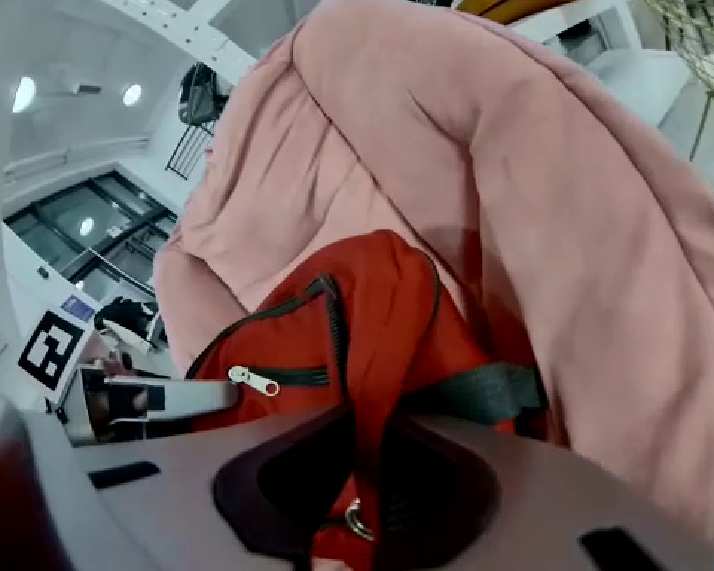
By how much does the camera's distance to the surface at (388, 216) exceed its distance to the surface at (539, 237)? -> About 16.5 centimeters
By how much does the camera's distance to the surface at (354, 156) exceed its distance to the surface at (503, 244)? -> About 13.1 centimeters
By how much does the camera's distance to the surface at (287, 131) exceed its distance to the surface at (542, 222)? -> About 15.3 centimeters
